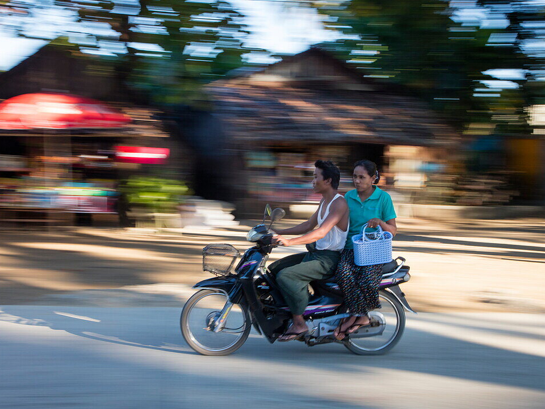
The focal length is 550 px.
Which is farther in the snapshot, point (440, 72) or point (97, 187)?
point (97, 187)

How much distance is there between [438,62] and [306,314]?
7.24m

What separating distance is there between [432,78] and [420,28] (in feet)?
3.68

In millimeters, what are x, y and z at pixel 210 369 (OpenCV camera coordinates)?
(-505, 1338, 4441)

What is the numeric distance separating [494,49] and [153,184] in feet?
25.2

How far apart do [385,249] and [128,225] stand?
9326 mm

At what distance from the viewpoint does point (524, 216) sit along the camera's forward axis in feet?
59.9

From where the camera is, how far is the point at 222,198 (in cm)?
1778

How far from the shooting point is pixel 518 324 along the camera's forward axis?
240 inches

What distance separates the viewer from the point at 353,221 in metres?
4.91

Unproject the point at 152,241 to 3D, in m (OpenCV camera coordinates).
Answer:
(-2.46, 0.76, 11.25)

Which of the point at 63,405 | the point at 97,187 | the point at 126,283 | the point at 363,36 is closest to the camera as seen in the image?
the point at 63,405

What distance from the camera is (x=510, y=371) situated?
4616mm

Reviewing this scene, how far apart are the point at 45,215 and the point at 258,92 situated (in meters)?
7.83

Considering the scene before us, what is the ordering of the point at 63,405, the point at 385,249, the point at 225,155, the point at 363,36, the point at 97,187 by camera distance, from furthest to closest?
1. the point at 225,155
2. the point at 97,187
3. the point at 363,36
4. the point at 385,249
5. the point at 63,405

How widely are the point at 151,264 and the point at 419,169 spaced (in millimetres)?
12947

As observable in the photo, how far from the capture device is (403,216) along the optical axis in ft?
55.8

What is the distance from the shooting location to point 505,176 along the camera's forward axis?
66.9 ft

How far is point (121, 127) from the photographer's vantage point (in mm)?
12846

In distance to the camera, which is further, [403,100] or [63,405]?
[403,100]

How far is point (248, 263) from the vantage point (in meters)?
4.68

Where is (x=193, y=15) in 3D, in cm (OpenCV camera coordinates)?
(-124, -296, 855)
